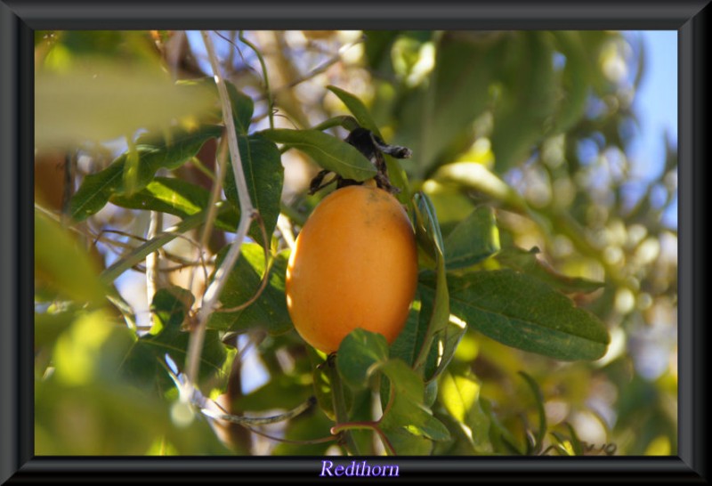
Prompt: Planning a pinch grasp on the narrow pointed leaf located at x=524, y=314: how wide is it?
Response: Around 0.03 m

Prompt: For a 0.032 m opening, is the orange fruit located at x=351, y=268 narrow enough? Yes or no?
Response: No

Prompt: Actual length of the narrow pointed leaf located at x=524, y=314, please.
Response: Around 0.08 m

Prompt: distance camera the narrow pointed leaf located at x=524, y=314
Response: Around 0.50 m

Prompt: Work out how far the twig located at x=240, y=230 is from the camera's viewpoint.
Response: Around 0.39 m

